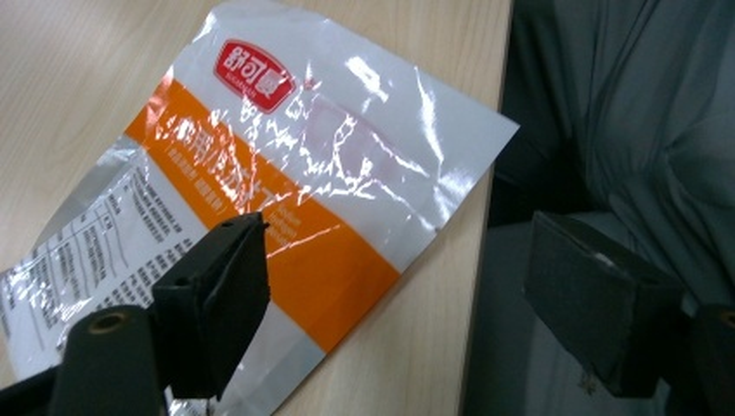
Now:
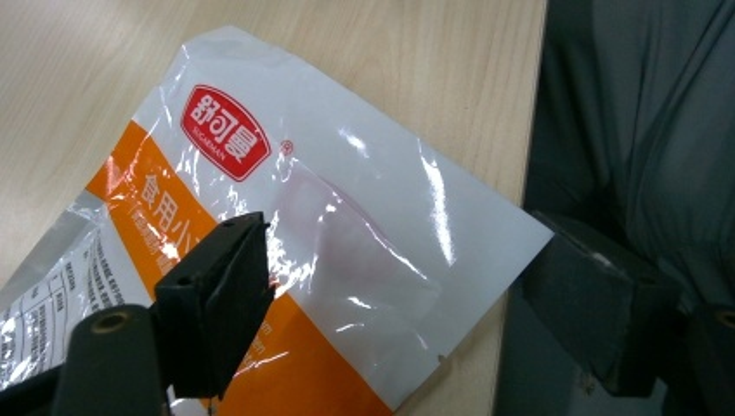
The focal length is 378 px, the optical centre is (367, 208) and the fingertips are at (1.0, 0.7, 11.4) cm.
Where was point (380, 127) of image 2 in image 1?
[385, 61]
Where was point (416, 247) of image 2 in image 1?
[416, 151]
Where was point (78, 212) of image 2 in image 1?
[117, 153]
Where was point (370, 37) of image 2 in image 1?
[371, 6]
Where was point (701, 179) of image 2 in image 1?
[638, 123]
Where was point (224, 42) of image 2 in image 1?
[248, 6]
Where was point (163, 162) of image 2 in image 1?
[198, 104]
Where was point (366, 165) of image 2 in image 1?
[375, 92]
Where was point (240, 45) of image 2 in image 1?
[262, 8]
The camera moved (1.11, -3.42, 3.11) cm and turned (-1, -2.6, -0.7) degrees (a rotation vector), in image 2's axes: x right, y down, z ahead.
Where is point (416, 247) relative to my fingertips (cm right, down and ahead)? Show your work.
In image 1: (416, 151)
Lens distortion: small
Without the rotation = (416, 151) rotated by (1, 2.6, 0.7) degrees = (434, 145)
Parallax in y = 145 - 247 = -102 px
Pixels from centre = 145 - 208 = -63 px
Depth = (focal length * move down - pixels from centre * move ahead) / parallax = (378 * (-3.42) - (-63) * 3.11) / (-102) = (-1292.76 - (-195.93)) / (-102) = -1096.83 / (-102) = 10.8 cm
Right of the camera = (x - centre x) * depth / focal length = (416 - 367) * 10.8 / 378 = 1.4 cm
Down from the camera = (y - centre y) * depth / focal length = (247 - 208) * 10.8 / 378 = 1.1 cm
From the fingertips = (right, down, depth) - fingertips = (1.4, 1.1, 10.8) - (1.0, 0.7, 11.4) = (0.4, 0.4, -0.6) cm
Between the fingers? yes
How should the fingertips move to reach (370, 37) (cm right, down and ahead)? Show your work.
In image 1: (371, 6)
Lens distortion: small
Without the rotation = (371, 6) rotated by (1, 2.6, 0.7) degrees = (391, -3)
Parallax in y = -3 - 37 = -40 px
Pixels from centre = -3 - 208 = -211 px
Depth = (focal length * move down - pixels from centre * move ahead) / parallax = (378 * (-3.42) - (-211) * 3.11) / (-40) = (-1292.76 - (-656.21)) / (-40) = -636.55 / (-40) = 15.9 cm
Right of the camera = (x - centre x) * depth / focal length = (370 - 367) * 15.9 / 378 = 0.1 cm
Down from the camera = (y - centre y) * depth / focal length = (37 - 208) * 15.9 / 378 = -7.2 cm
From the fingertips = (right, down, depth) - fingertips = (0.1, -7.2, 15.9) - (1.0, 0.7, 11.4) = (-0.9, -7.9, 4.5) cm
Between the fingers? no
